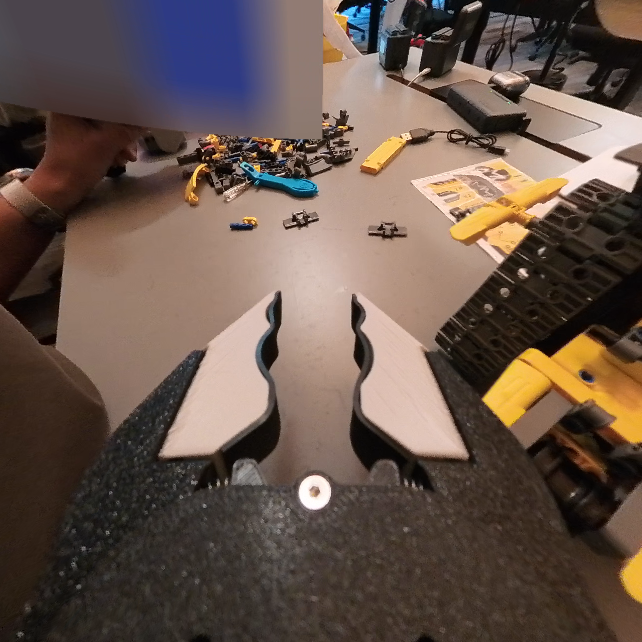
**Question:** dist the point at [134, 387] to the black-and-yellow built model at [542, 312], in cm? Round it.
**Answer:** approx. 25 centimetres

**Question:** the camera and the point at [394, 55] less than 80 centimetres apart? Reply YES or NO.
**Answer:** YES

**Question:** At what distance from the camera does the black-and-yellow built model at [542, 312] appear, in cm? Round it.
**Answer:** approx. 13 centimetres

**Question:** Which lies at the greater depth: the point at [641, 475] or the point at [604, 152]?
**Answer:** the point at [604, 152]

